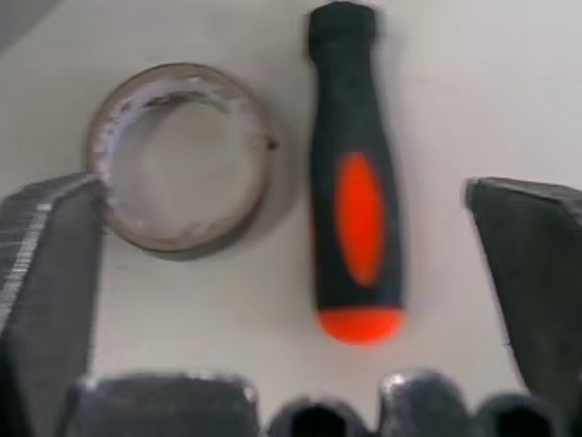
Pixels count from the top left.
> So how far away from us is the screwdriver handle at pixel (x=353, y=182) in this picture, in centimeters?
The camera is 17.7 cm from the screwdriver handle at pixel (x=353, y=182).
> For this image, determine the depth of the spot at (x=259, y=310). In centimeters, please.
About 18.4 cm.
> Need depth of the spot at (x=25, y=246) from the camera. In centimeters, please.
About 7.1 cm from the camera.
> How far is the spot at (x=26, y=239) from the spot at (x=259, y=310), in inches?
I get 4.6 in.
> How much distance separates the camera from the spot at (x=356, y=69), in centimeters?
18.6 cm.
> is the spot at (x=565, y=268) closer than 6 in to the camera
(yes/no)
yes
